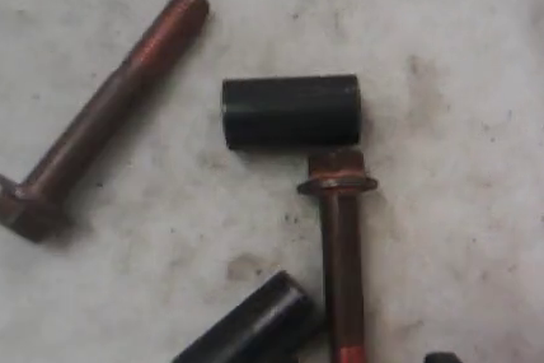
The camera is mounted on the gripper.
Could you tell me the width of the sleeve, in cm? 1.7 centimeters.
